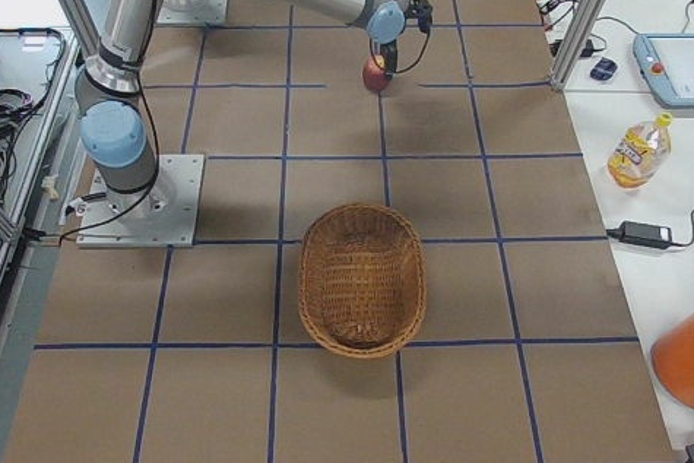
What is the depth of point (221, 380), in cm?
102.9
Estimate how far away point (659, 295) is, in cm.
119.2
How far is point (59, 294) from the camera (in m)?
1.117
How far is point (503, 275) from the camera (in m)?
1.134
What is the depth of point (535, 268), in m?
1.143
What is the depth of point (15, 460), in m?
0.956
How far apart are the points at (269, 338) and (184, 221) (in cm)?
34.0
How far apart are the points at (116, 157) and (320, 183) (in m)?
0.449
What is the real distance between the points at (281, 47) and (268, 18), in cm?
13.2
